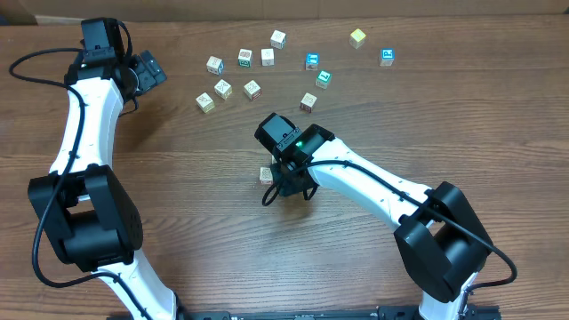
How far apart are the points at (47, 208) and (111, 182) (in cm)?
7.7
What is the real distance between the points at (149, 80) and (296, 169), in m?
0.373
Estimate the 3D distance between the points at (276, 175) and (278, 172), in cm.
0.8
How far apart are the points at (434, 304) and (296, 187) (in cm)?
31.2
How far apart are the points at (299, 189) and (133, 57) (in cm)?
40.8
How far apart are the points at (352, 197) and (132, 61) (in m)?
0.507
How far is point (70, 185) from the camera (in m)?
0.491
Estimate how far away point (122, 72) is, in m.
0.627
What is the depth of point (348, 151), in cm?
57.1
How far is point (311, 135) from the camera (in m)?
0.618
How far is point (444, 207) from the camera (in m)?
0.503
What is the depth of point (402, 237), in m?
0.449
